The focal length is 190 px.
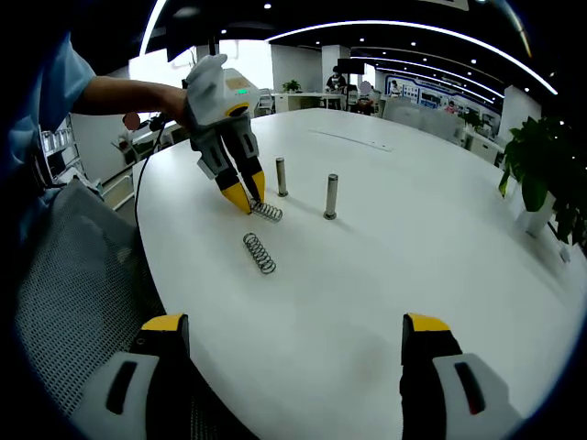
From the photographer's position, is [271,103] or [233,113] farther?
[271,103]

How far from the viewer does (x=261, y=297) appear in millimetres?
165

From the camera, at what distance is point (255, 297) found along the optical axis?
16.5 centimetres

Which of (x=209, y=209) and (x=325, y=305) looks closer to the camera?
(x=325, y=305)

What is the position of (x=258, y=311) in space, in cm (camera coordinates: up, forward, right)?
(-7.3, 15.4, -3.3)

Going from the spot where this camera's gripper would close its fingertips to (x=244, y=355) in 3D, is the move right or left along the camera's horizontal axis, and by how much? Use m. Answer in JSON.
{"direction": "left", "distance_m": 0.045}

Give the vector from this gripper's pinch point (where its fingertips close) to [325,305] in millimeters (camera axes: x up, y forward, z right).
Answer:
(-7, 31, 21)

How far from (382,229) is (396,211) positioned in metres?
0.052

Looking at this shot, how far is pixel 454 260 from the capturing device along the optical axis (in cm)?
17.9

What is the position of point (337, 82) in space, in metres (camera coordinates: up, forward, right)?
(3.099, 3.222, 0.860)

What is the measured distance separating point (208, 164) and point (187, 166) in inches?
11.82

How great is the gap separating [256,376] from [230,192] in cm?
19.9

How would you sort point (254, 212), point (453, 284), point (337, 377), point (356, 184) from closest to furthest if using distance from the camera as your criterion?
point (337, 377), point (453, 284), point (254, 212), point (356, 184)

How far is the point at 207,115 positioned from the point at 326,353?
0.774 ft

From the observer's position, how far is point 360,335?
13.4 cm

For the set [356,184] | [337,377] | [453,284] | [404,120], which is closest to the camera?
[337,377]

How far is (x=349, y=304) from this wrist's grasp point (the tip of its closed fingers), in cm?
5.3

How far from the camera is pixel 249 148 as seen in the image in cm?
23.2

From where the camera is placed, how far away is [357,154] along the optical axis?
1.387 feet

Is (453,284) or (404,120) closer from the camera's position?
(453,284)

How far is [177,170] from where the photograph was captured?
414 millimetres

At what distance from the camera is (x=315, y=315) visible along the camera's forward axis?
0.492ft

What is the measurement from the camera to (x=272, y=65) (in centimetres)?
365.2

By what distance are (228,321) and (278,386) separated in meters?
0.070

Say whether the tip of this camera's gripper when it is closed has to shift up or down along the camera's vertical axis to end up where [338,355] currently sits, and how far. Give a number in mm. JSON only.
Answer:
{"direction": "down", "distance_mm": 37}

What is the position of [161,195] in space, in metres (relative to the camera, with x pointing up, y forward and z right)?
(0.063, 0.320, -0.273)

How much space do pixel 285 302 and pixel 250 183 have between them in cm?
16.0
